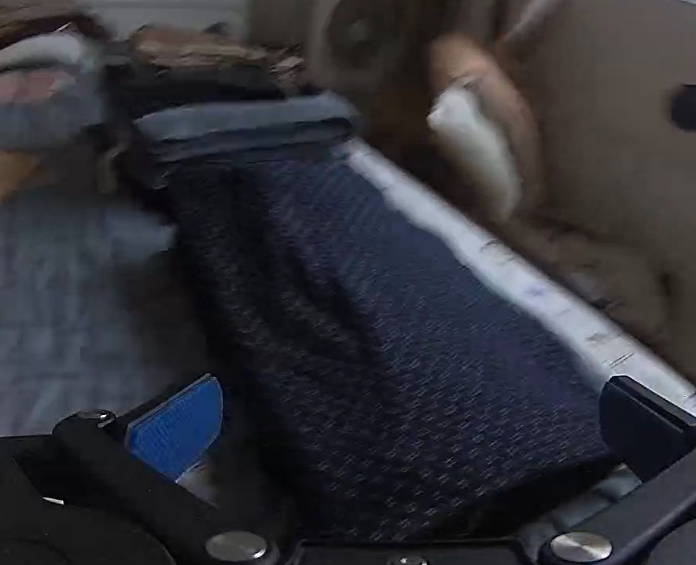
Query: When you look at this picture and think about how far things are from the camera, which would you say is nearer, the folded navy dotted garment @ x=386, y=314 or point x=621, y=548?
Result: Going with point x=621, y=548.
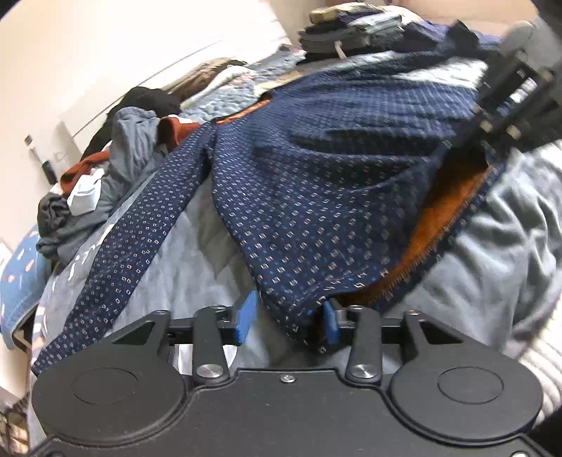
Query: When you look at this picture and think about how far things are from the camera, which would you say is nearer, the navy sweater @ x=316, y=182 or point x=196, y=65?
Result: Going with the navy sweater @ x=316, y=182.
